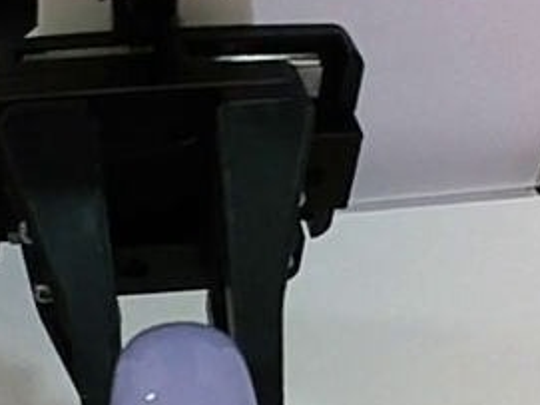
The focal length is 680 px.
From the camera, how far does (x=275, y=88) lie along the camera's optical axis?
0.140m

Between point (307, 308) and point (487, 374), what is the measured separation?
0.173 metres

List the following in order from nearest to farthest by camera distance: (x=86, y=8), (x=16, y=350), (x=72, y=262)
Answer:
(x=72, y=262) → (x=86, y=8) → (x=16, y=350)

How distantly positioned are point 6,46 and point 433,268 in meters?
0.568

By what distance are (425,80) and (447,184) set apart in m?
0.158

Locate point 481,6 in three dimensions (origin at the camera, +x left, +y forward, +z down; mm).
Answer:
(-221, 662, -199)

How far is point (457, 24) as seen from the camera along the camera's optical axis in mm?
670

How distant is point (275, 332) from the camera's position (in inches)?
4.70

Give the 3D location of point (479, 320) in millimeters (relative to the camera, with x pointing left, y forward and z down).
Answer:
(-197, 613, 109)

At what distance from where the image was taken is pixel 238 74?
0.143 metres

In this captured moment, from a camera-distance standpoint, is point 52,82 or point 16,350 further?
point 16,350

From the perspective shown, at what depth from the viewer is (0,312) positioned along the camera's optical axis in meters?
0.587

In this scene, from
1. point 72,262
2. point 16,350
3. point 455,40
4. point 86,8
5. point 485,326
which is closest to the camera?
point 72,262

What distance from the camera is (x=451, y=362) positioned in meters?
0.574

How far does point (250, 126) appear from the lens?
134 mm

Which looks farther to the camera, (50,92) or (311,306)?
(311,306)

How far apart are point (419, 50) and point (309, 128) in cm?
58.2

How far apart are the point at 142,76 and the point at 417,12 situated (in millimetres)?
567

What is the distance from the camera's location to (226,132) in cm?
13.3

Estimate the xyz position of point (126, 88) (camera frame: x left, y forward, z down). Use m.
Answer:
(0.029, 0.135, -0.023)

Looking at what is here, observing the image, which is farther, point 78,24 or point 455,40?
point 455,40

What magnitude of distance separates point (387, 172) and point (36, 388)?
456 mm

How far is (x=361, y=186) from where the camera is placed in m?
0.790
